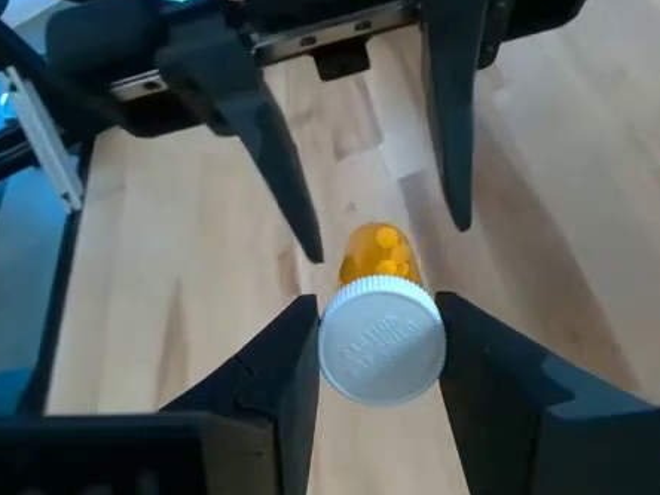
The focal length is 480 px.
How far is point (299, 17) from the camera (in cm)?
16.0
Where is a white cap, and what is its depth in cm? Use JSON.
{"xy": [382, 327], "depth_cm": 9.1}
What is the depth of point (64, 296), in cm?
43.4
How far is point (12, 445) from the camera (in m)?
0.035
